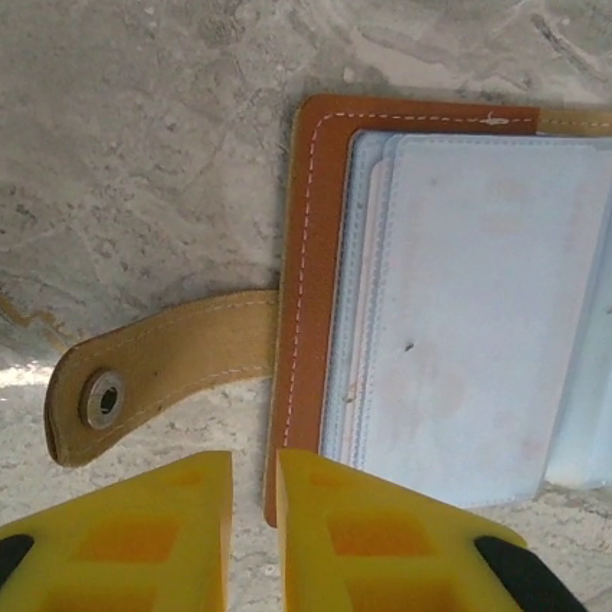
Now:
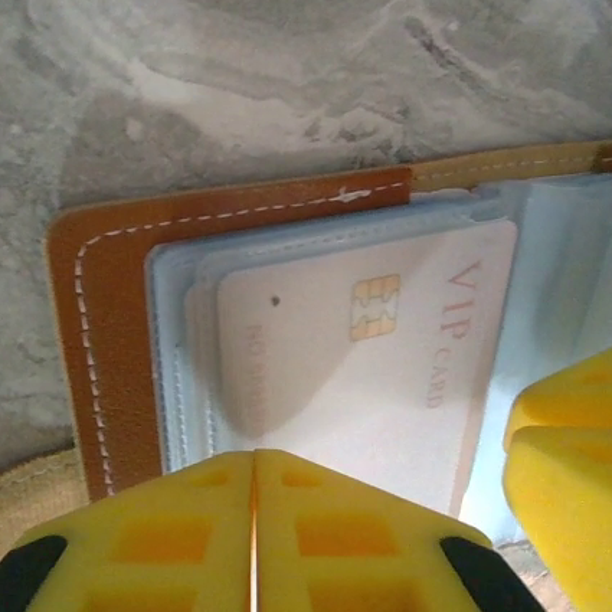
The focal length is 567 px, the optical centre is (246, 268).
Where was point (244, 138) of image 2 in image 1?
[416, 90]
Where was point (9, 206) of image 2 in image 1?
[267, 119]
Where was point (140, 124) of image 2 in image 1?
[352, 72]
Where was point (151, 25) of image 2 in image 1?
[367, 7]
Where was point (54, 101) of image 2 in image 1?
[304, 51]
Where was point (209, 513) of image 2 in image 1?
on the gripper
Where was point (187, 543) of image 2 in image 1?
on the gripper
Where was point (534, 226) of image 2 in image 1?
out of view
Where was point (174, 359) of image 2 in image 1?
[361, 240]
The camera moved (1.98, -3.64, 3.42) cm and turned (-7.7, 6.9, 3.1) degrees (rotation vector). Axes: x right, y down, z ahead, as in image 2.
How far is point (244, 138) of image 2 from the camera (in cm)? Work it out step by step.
Same point in image 1: (416, 90)
Lens distortion: small
With the camera's turn undone = (416, 90) rotated by (7.7, -6.9, -3.1) degrees = (339, 1)
Parallax in y = 1 - 138 = -137 px
Pixels from centre = 1 - 268 = -267 px
Depth = (focal length × move down - pixels from centre × move ahead) / parallax = (567 × (-3.64) - (-267) × 3.42) / (-137) = (-2063.88 - (-913.14)) / (-137) = -1150.74 / (-137) = 8.4 cm
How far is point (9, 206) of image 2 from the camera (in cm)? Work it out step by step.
Same point in image 1: (267, 119)
Lens distortion: small
With the camera's turn undone = (267, 119) rotated by (7.7, -6.9, -3.1) degrees = (187, 34)
Parallax in x = 187 - 9 = 178 px
Pixels from centre = 187 - 246 = -59 px
Depth = (focal length × move right - pixels from centre × move ahead) / parallax = (567 × 1.98 - (-59) × 3.42) / 178 = (1122.66 - (-201.78)) / 178 = 1324.44 / 178 = 7.4 cm
